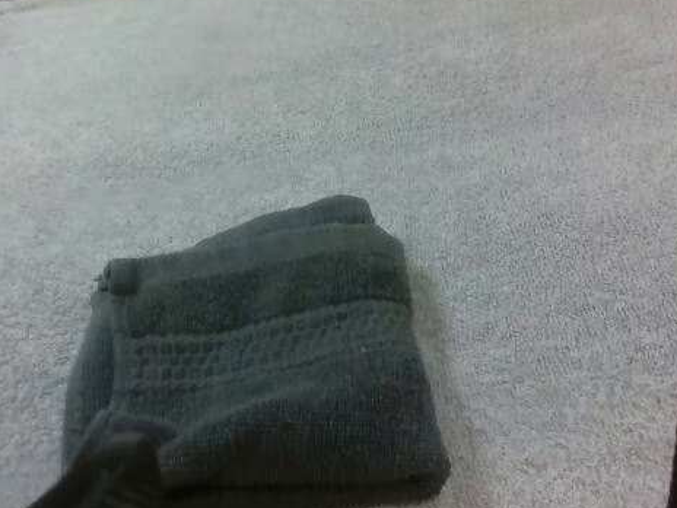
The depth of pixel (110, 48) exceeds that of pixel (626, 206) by 0.15 m.
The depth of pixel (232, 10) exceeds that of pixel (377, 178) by 0.13 m.
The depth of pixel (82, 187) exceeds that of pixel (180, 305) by 0.11 m.
